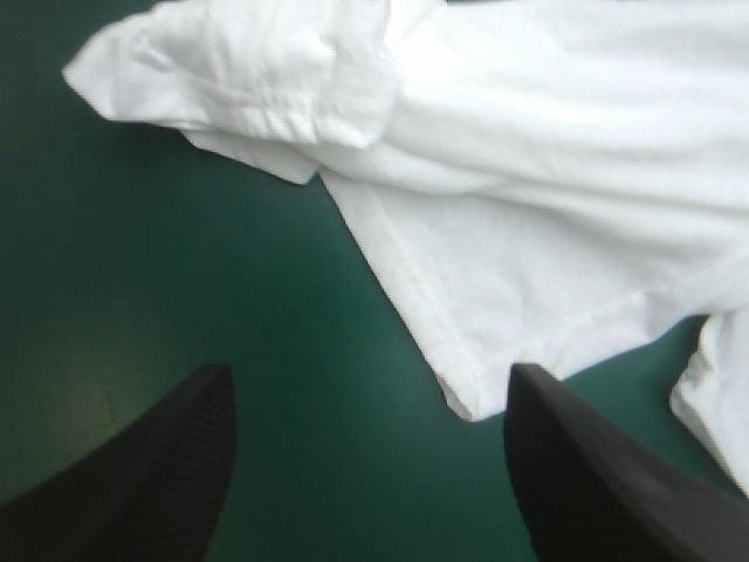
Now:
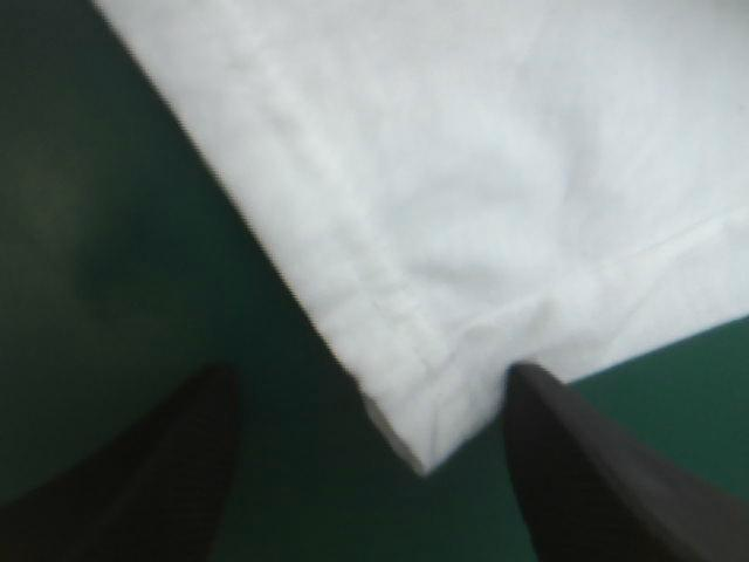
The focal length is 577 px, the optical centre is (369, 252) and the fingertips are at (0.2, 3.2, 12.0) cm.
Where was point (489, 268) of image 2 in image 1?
[496, 335]
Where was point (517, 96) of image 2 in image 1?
[499, 269]
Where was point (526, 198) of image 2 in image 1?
[508, 307]
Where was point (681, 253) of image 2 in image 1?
[576, 328]
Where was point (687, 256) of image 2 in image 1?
[579, 329]
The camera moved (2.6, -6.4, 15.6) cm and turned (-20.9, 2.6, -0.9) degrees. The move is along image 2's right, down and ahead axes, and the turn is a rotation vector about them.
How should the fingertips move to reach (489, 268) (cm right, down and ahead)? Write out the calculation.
Match in image 1: (496, 335)
Lens distortion: small
With the camera's turn undone = (496, 335) rotated by (20.9, -2.6, 0.9) degrees = (470, 124)
Disparity in y = 124 - 268 = -144 px
Pixels from centre = 124 - 252 = -128 px
Depth = (focal length * move down - pixels from centre * move ahead) / disparity = (577 * (-6.4) - (-128) * 15.6) / (-144) = (-3692.8 - (-1996.8)) / (-144) = -1696 / (-144) = 11.8 cm
Right of the camera = (x - centre x) * depth / focal length = (489 - 369) * 11.8 / 577 = 2.5 cm
Down from the camera = (y - centre y) * depth / focal length = (268 - 252) * 11.8 / 577 = 0.3 cm
Offset = (right, down, depth) - fingertips = (2.5, 0.3, 11.8) - (0.2, 3.2, 12.0) = (2.3, -2.9, -0.2) cm
Between the fingers? no
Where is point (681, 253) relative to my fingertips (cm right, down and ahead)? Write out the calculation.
Match in image 1: (576, 328)
Lens distortion: small
With the camera's turn undone = (576, 328) rotated by (20.9, -2.6, 0.9) degrees = (551, 118)
Disparity in y = 118 - 253 = -135 px
Pixels from centre = 118 - 252 = -134 px
Depth = (focal length * move down - pixels from centre * move ahead) / disparity = (577 * (-6.4) - (-134) * 15.6) / (-135) = (-3692.8 - (-2090.4)) / (-135) = -1602.4 / (-135) = 11.9 cm
Right of the camera = (x - centre x) * depth / focal length = (681 - 369) * 11.9 / 577 = 6.4 cm
Down from the camera = (y - centre y) * depth / focal length = (253 - 252) * 11.9 / 577 = 0.0 cm
Offset = (right, down, depth) - fingertips = (6.4, 0.0, 11.9) - (0.2, 3.2, 12.0) = (6.2, -3.2, -0.1) cm
Between the fingers? no
